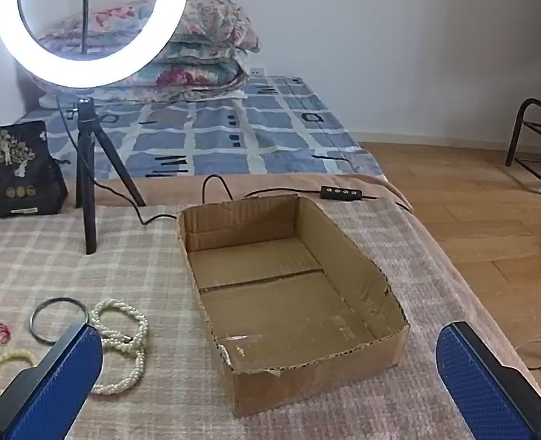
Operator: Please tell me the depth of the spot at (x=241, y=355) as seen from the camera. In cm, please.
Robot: 36 cm or so.
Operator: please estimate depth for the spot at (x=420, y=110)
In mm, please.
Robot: The spot at (x=420, y=110) sits about 1820 mm away.
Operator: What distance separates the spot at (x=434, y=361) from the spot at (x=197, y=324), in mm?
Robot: Around 245 mm, point to point.
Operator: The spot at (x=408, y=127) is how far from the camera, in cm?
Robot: Looks like 186 cm.
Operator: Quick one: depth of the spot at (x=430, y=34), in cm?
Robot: I'd estimate 162 cm.
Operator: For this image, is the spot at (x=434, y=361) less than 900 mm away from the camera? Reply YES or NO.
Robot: YES
